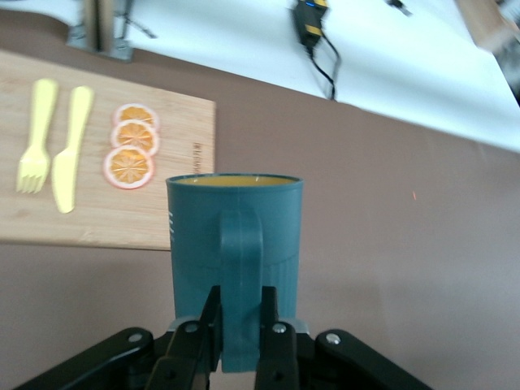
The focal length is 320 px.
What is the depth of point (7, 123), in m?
0.36
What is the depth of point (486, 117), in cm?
89.9
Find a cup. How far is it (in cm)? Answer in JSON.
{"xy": [236, 244], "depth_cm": 13.0}
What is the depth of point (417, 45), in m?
0.91
